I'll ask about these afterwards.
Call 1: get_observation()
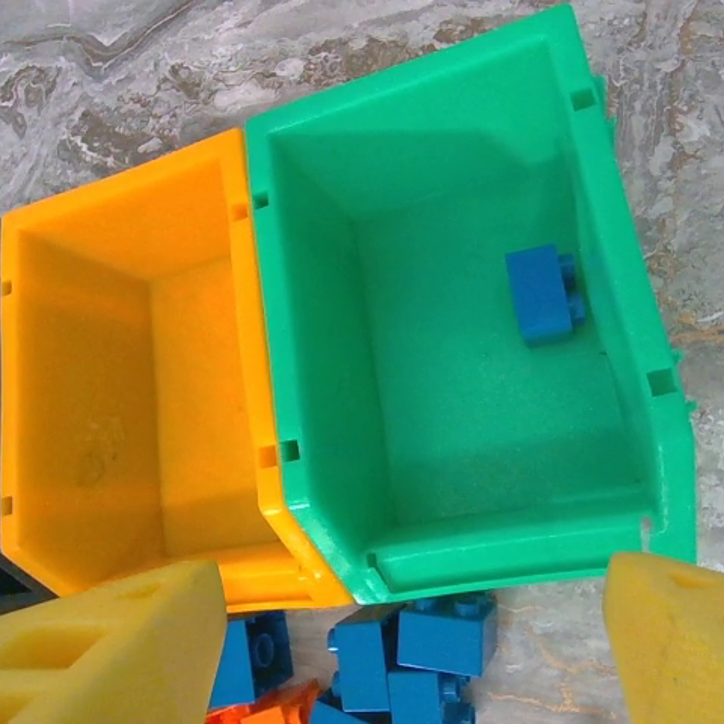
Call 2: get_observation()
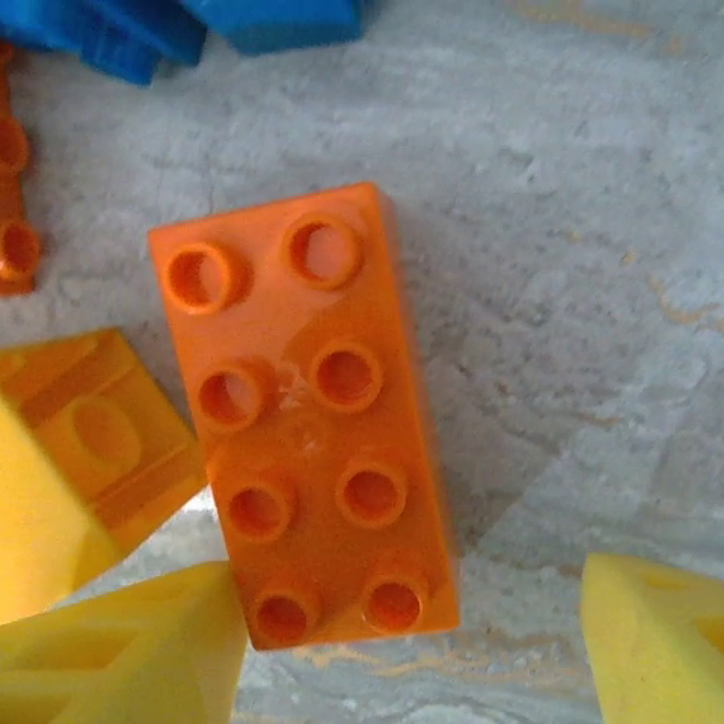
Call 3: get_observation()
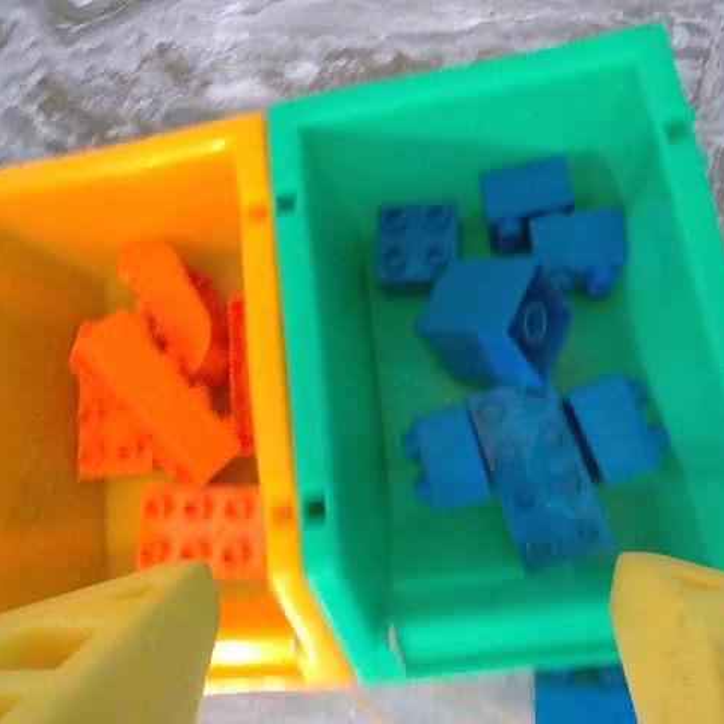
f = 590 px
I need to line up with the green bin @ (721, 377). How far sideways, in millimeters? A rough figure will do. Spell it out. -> seventy-eight millimetres to the right
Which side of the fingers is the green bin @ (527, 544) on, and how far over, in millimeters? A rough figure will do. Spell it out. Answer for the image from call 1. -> thirty-nine millimetres to the right
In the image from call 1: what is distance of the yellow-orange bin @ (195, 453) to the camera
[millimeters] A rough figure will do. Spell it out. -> two hundred eighty-seven millimetres
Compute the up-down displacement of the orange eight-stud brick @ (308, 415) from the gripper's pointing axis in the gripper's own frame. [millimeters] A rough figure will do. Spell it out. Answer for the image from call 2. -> thirty-two millimetres up
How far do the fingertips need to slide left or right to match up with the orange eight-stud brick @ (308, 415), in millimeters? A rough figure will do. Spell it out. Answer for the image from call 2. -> fourteen millimetres to the left
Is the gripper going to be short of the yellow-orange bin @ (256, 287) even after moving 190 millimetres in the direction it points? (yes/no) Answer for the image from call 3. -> no
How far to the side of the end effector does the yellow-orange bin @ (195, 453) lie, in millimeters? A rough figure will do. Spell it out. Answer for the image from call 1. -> one hundred four millimetres to the left
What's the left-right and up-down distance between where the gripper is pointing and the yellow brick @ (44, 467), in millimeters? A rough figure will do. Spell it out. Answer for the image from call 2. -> forty-five millimetres to the left, thirty millimetres up
